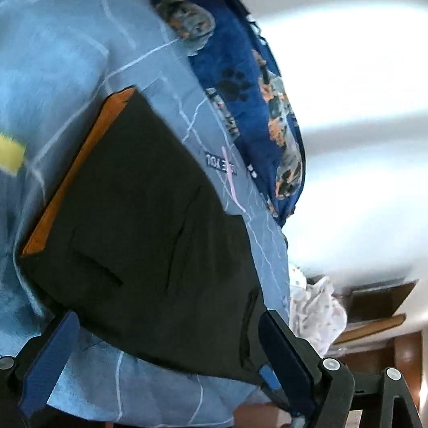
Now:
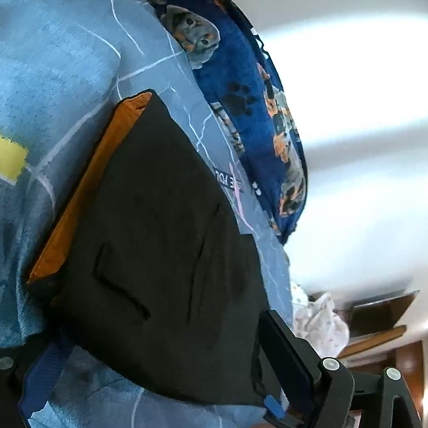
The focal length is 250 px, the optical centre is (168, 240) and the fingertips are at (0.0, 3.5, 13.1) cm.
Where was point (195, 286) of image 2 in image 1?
[175, 261]
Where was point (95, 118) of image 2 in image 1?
[82, 115]
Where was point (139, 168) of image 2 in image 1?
[120, 156]
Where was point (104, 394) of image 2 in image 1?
[90, 353]
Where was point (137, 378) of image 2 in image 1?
[116, 342]
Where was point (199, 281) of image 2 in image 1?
[179, 257]
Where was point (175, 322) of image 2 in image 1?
[155, 291]
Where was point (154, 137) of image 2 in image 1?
[135, 129]
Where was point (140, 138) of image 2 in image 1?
[121, 130]
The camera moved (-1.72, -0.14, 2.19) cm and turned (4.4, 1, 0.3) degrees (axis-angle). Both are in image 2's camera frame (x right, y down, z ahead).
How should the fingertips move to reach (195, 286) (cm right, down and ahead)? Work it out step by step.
In image 1: (175, 261)
Lens distortion: small
With the camera's turn undone = (175, 261) rotated by (-4.4, -1, -0.3) degrees = (171, 280)
Parallax in x = 171 - 195 = -24 px
Pixels from centre = 171 - 168 = 3 px
Depth = (focal length * move right - pixels from centre * move ahead) / parallax = (250 * (-1.72) - 3 * 2.19) / (-24) = (-430 - 6.57) / (-24) = -436.57 / (-24) = 18.2 cm
Right of the camera = (x - centre x) * depth / focal length = (195 - 168) * 18.2 / 250 = 2.0 cm
Down from the camera = (y - centre y) * depth / focal length = (286 - 240) * 18.2 / 250 = 3.3 cm
From the fingertips = (right, down, depth) - fingertips = (2.0, 3.3, 18.2) - (0.0, 3.5, 13.1) = (2.0, -0.2, 5.1) cm
If I closed now, would that point be between the fingertips? no
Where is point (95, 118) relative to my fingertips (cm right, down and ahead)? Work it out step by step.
In image 1: (82, 115)
Lens distortion: too large to triangulate
Depth ≈ 12.5 cm
Right of the camera ≈ -4.2 cm
Down from the camera ≈ -6.9 cm
From the fingertips = (right, down, depth) - fingertips = (-4.2, -6.9, 12.5) - (0.0, 3.5, 13.1) = (-4.2, -10.4, -0.6) cm
If I closed now, would that point be between the fingertips? no
